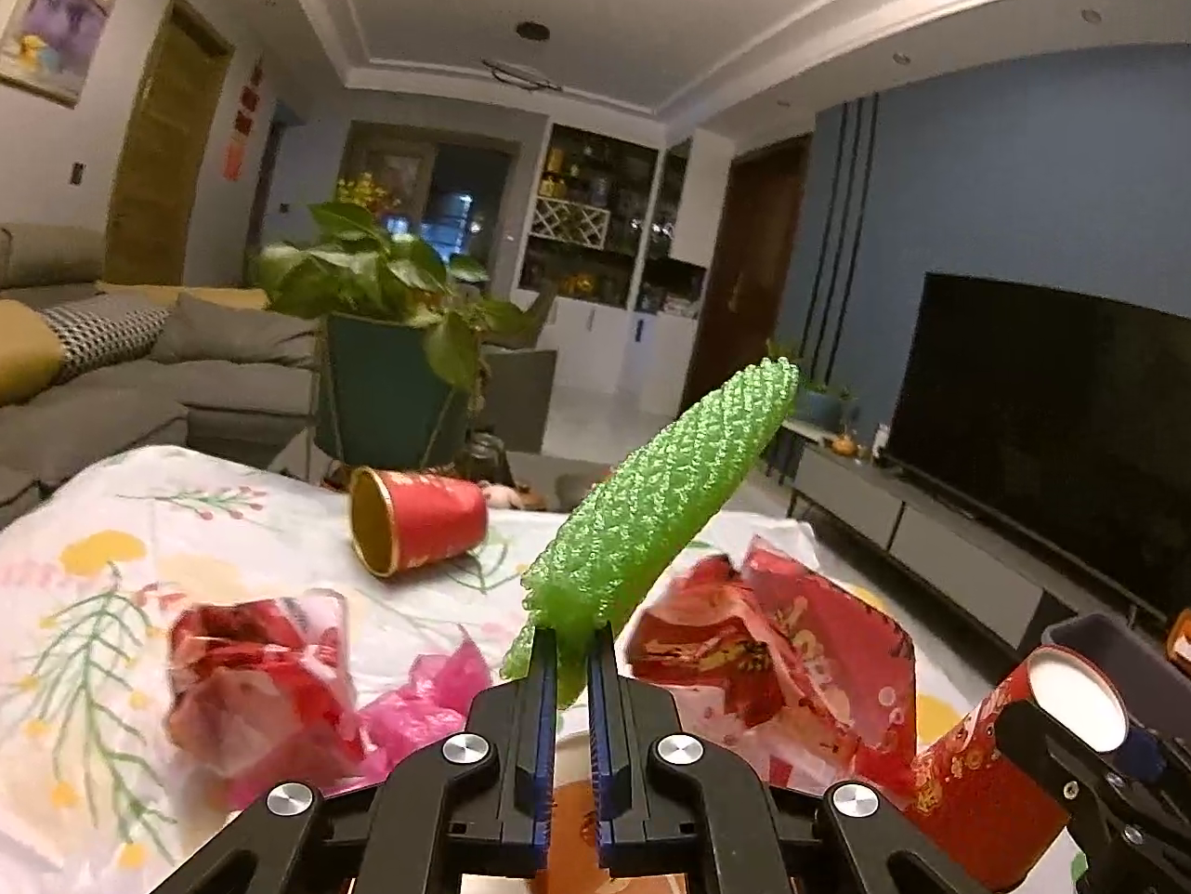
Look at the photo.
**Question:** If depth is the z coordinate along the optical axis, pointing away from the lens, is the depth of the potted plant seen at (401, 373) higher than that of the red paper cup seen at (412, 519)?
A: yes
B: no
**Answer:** A

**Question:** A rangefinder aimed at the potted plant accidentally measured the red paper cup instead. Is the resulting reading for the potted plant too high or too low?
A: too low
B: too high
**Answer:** A

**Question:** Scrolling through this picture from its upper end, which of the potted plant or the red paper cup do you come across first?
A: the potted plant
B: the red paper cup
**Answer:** A

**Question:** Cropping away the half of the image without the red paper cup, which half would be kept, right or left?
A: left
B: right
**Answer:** A

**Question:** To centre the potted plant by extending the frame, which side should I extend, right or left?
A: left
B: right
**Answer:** A

